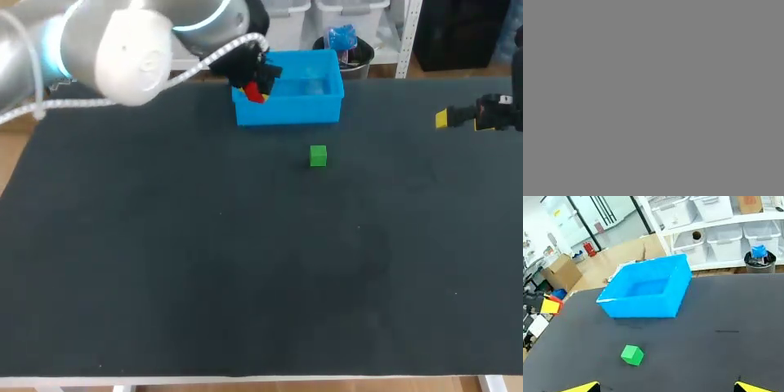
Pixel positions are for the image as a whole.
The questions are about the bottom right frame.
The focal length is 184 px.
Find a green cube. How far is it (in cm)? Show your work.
Position in the image: (631, 354)
Edges: (623, 351), (643, 359)
Apparent size = sqrt((643 - 623)^2 + (359 - 351)^2) = 22 px
True size: about 4.4 cm
Distance from the camera = focal length * true size / apparent size = 184 * 4.4 / 22 = 36.8 cm
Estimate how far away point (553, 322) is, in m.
0.676
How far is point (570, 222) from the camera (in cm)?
359.6
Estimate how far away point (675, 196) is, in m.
1.314
